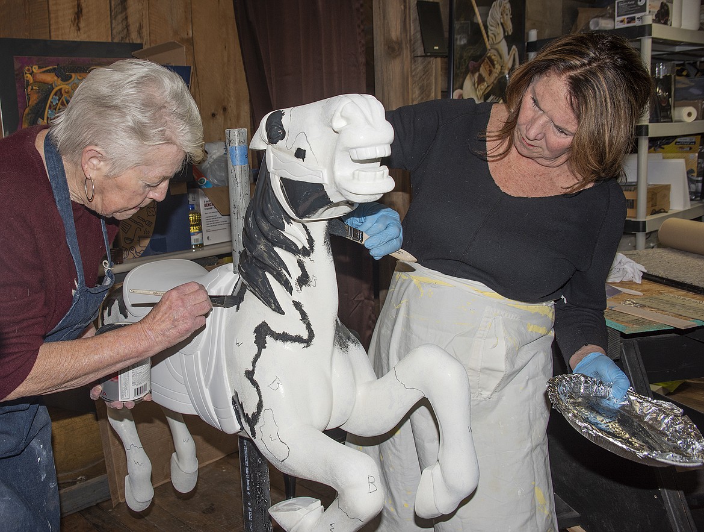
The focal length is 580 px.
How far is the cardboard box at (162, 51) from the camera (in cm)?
208.8
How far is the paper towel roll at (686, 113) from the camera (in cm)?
311.7
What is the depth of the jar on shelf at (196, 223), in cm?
244.5
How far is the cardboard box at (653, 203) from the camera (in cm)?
306.8
